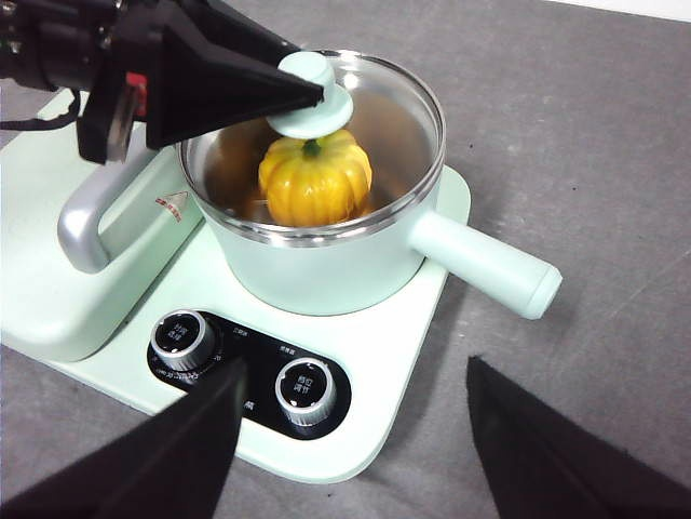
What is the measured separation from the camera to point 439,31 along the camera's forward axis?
0.607m

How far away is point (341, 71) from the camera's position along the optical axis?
334 mm

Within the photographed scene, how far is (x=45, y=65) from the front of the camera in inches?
8.77

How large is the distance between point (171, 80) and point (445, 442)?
0.886ft

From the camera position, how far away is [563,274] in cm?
39.6

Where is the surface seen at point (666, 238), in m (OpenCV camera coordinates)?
(0.262, -0.016, 0.410)

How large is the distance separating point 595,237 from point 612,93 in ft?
0.662

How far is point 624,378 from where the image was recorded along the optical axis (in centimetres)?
34.4

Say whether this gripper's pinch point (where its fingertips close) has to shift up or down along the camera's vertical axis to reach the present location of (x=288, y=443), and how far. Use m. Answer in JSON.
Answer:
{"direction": "down", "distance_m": 0.074}

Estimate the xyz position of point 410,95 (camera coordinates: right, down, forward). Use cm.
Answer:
(3.7, -10.5, 31.5)

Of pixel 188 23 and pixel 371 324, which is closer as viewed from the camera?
pixel 188 23

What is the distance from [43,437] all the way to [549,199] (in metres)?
0.442

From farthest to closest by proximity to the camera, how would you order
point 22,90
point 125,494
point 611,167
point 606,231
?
point 22,90 > point 611,167 > point 606,231 > point 125,494

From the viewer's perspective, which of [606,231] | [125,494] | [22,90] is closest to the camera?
[125,494]

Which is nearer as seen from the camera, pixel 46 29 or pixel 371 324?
pixel 46 29

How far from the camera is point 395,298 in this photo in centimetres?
32.7

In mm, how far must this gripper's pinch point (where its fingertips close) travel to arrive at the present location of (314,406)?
155

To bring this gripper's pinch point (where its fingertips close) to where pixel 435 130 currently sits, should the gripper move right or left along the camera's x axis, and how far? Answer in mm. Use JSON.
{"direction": "right", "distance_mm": 49}

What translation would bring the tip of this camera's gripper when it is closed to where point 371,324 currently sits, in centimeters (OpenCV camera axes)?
(1.1, 1.4, 19.4)

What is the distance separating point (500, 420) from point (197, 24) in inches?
9.91

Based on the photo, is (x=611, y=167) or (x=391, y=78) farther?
(x=611, y=167)

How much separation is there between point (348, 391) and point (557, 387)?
0.513ft

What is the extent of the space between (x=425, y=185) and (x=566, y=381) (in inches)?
7.26

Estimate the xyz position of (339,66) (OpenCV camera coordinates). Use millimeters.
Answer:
(-10, -130, 333)

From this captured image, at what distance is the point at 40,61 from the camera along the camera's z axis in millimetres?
221

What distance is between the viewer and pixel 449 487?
1.016ft

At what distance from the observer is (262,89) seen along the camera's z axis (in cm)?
24.0
